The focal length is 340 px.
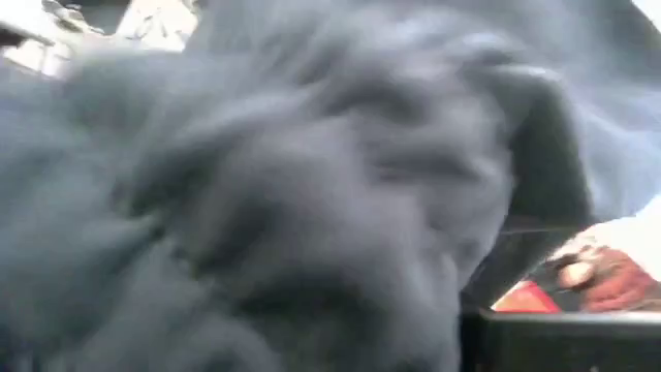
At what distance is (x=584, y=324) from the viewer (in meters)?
0.035

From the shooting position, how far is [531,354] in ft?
0.116

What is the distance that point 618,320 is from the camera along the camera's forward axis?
3.6 centimetres

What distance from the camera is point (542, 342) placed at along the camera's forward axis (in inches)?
1.37

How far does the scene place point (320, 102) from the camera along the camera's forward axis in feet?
0.217

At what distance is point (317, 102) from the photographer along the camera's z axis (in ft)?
0.216
